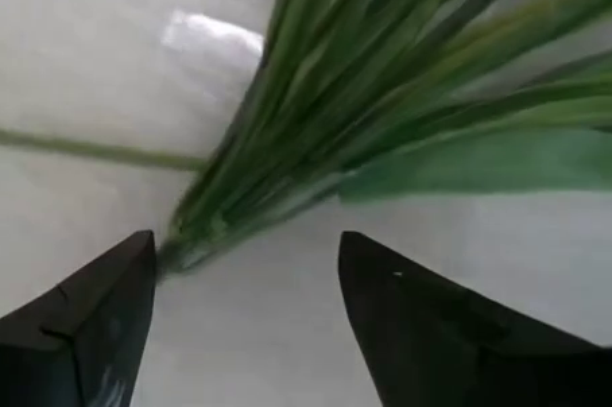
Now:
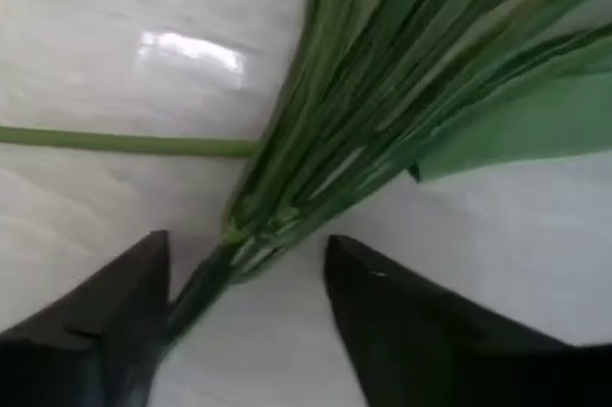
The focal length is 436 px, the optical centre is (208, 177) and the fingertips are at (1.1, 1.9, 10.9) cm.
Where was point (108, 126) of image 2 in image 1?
[105, 134]
